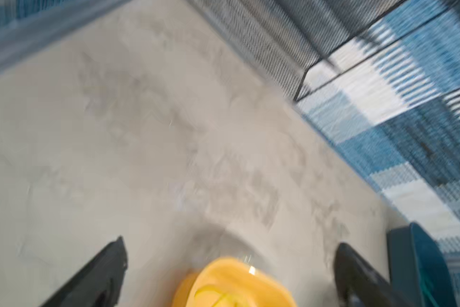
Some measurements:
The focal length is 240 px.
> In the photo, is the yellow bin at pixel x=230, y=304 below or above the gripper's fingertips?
below
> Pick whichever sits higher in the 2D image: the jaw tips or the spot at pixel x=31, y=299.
the jaw tips
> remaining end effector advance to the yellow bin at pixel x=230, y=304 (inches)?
4.8
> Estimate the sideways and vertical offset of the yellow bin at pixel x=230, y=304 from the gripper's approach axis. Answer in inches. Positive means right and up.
0.1, -10.2
